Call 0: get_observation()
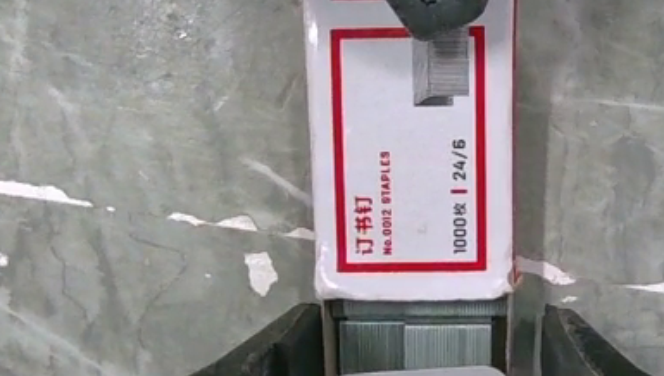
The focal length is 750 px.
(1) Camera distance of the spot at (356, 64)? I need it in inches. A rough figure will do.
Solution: 5 inches
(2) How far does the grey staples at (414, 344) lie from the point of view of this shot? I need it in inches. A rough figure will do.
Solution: 5 inches
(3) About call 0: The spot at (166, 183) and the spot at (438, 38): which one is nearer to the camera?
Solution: the spot at (438, 38)
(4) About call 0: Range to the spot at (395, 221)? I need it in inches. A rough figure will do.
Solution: 5 inches
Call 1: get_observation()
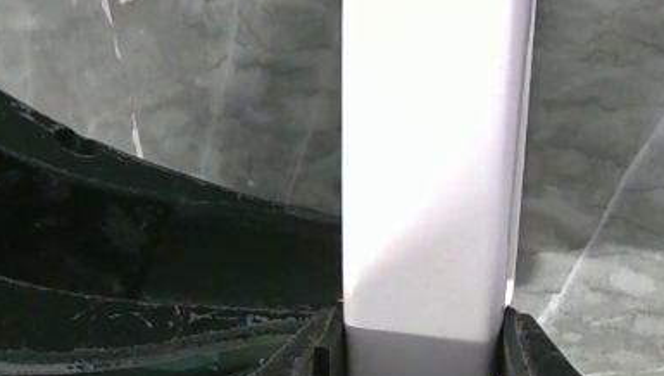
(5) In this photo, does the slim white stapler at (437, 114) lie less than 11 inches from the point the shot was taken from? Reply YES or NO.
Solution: YES
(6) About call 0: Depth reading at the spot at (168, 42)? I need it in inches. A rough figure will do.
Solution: 6 inches
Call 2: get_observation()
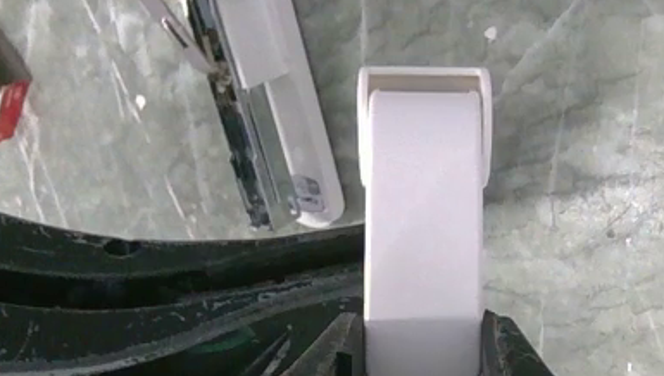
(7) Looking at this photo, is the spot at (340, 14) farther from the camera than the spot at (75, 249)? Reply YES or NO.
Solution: YES
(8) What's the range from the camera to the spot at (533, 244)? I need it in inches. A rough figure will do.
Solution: 9 inches
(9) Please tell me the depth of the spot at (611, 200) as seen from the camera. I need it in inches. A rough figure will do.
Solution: 8 inches
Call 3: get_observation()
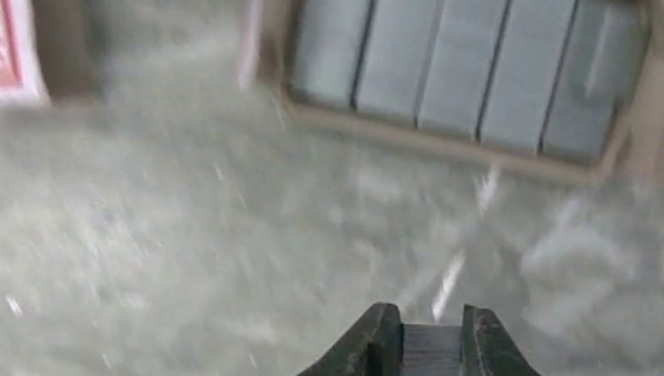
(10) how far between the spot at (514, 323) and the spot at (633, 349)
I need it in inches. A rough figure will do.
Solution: 1 inch
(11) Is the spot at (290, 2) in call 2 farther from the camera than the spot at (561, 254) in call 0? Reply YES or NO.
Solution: YES
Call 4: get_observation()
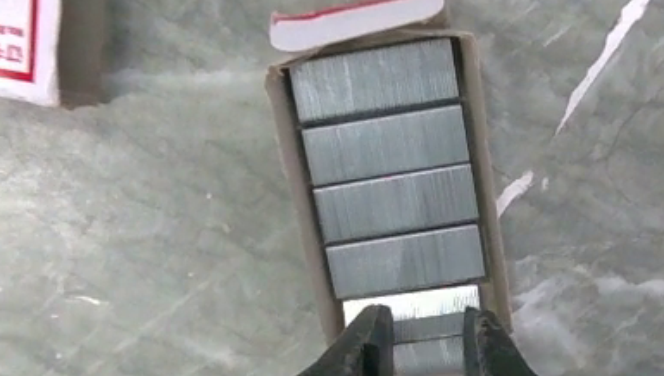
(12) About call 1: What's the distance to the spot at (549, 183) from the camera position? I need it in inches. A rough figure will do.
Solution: 6 inches
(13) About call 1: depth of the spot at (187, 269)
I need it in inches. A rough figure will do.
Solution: 7 inches
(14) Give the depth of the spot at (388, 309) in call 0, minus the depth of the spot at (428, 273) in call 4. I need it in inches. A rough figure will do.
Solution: -1 inch
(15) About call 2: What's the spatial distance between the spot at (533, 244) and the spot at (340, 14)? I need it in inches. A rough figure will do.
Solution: 4 inches
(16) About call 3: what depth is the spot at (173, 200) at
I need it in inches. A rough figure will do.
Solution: 7 inches
